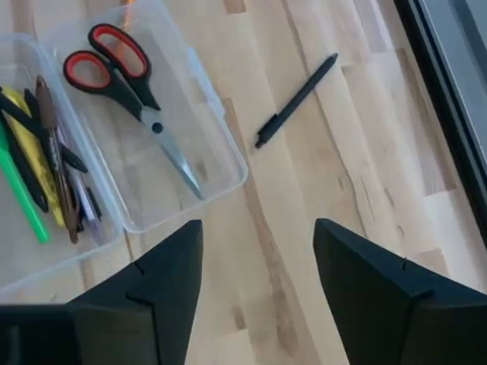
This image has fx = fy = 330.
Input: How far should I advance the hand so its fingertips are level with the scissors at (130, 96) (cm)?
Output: 22.7
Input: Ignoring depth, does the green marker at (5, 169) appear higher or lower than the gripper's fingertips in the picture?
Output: Higher.
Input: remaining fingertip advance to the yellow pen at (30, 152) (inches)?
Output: 6.8
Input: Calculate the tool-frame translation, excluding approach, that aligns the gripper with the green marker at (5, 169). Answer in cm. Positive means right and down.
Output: (-20.4, 3.0)
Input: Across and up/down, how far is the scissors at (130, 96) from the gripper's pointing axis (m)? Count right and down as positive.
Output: (-0.112, -0.023)
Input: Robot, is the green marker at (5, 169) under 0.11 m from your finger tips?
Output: No.
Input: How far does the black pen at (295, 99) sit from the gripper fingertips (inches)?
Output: 10.6
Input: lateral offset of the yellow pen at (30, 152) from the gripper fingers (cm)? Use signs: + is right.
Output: -18.4
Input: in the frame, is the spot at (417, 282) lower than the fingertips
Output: Yes.
